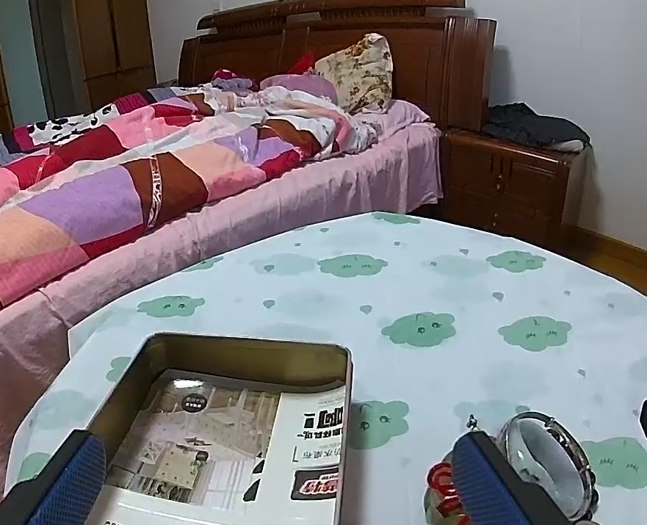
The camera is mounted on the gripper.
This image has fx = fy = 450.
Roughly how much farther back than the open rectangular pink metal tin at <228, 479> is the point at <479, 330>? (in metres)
Roughly 0.127 m
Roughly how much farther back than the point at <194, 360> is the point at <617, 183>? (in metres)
Roughly 1.266 m
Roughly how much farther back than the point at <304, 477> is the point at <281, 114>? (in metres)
Roughly 1.231 m
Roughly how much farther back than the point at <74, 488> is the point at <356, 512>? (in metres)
Roughly 0.148 m
